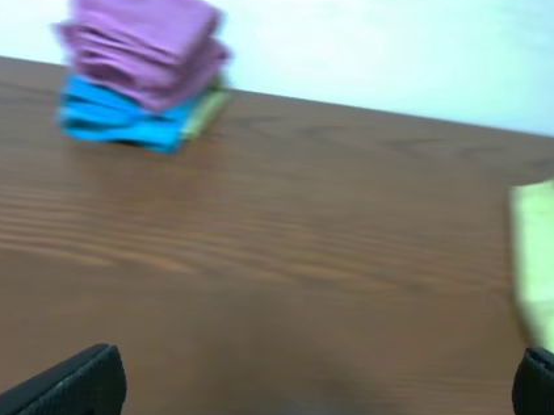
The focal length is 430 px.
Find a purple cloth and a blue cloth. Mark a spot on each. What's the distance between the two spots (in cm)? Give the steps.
Purple cloth: at (145, 50), depth ≈ 38.0 cm
Blue cloth: at (104, 117), depth ≈ 41.7 cm
Gap across the image ≈ 7.5 cm
Depth gap = 41.7 - 38.0 = 3.7 cm
Straight-line distance = √(gap across the image² + depth gap²) = √(7.5² + 3.7²) = 8.4 cm
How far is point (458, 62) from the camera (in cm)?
61.1
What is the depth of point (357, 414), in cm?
25.6
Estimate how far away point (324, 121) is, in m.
0.562
